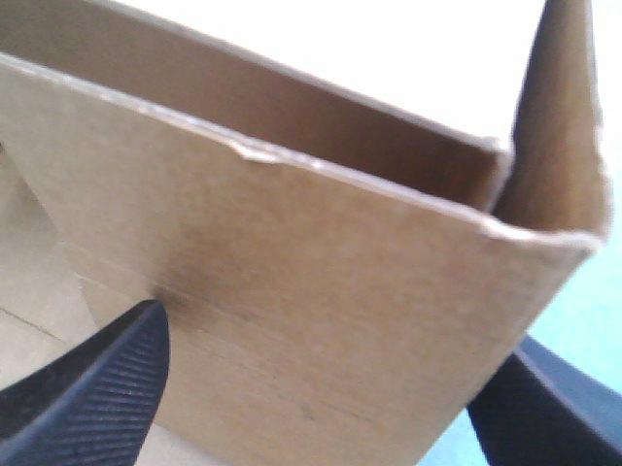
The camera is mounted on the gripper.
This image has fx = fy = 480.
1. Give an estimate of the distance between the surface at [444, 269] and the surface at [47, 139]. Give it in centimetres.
The distance from the surface at [444, 269] to the surface at [47, 139] is 7.6 cm.
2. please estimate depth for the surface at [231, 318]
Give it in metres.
In camera coordinates, the surface at [231, 318] has a depth of 0.113 m.
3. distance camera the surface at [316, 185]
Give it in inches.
From the lens, the surface at [316, 185] is about 2.8 in away.
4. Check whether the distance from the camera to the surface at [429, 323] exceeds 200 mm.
No
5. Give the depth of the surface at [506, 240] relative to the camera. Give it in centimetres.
The distance between the lens and the surface at [506, 240] is 6.4 cm.
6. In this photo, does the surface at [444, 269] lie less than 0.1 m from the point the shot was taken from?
Yes
